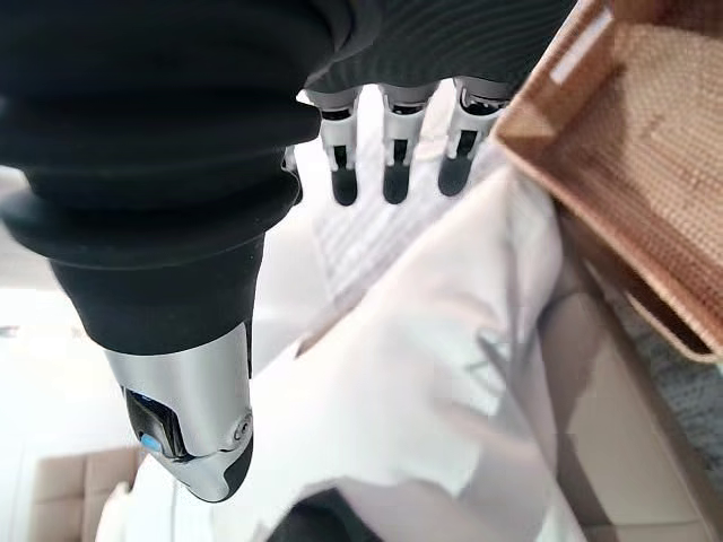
Comparing how far the spot at pixel (582, 401) and the spot at pixel (214, 479) are from the camera, the nearer is the spot at pixel (214, 479).
Seen from the camera, the spot at pixel (595, 453) lies at a depth of 358 millimetres.
Of the spot at pixel (505, 430) and the spot at pixel (241, 491), the more distant from the viewpoint is the spot at pixel (241, 491).
The spot at pixel (430, 503) is at a depth of 339 millimetres.
The camera is separated from the spot at pixel (244, 184) by 62 millimetres.
